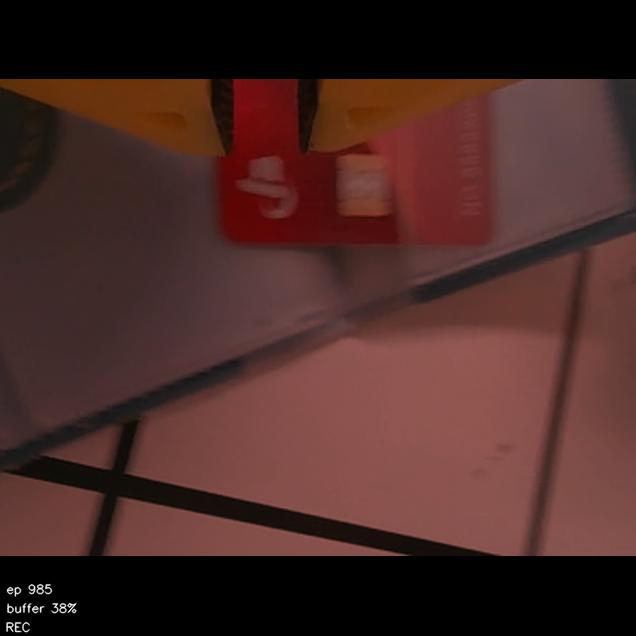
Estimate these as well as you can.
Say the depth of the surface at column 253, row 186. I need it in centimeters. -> 12
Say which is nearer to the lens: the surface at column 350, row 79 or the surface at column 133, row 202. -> surface at column 350, row 79
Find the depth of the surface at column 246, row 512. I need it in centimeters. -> 12
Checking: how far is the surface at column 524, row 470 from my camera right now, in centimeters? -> 16
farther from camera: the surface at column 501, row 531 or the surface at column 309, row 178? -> surface at column 501, row 531
